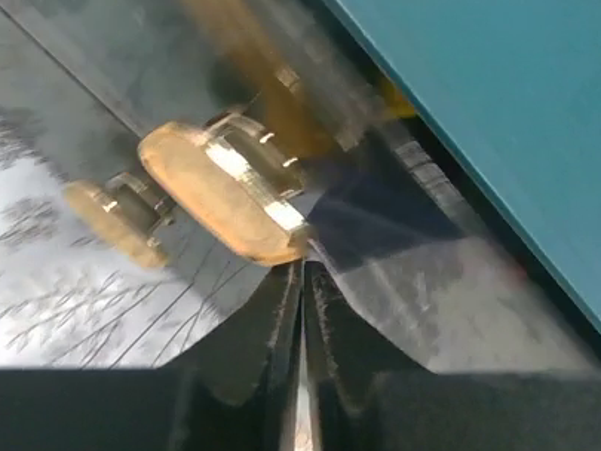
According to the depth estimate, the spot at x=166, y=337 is 235 mm from the camera.
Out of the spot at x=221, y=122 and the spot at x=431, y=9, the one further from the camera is the spot at x=221, y=122.
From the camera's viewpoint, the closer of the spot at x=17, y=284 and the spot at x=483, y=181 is the spot at x=483, y=181.
